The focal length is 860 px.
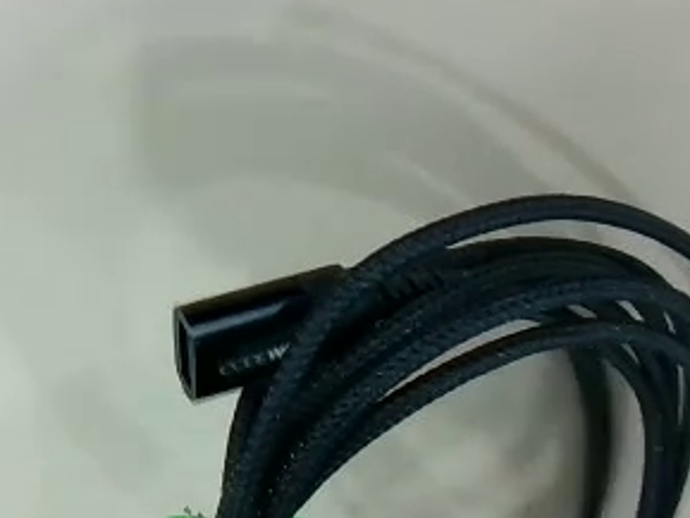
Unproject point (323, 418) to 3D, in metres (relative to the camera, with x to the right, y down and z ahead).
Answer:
(-0.003, 0.024, 0.127)

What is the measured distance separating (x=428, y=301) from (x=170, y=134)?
0.262 feet

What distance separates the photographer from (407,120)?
0.603ft

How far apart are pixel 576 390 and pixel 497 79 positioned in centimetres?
7.7

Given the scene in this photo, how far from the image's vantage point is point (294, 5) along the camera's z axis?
0.176 m

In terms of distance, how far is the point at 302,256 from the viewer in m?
0.195

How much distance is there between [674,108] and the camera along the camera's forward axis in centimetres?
18.1

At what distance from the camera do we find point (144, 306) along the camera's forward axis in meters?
0.199

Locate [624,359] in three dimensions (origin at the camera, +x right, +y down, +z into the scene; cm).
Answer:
(6.3, 2.1, 18.6)

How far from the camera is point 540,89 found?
181 mm

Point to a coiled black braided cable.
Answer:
(540, 397)

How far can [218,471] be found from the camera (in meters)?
0.214

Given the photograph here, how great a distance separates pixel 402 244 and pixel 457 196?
6.0cm

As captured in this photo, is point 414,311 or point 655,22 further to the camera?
point 655,22

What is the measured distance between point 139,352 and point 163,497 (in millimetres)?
43

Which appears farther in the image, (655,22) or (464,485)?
(464,485)

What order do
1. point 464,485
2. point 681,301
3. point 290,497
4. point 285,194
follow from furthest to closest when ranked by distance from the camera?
point 464,485
point 285,194
point 681,301
point 290,497

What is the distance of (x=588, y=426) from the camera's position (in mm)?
207
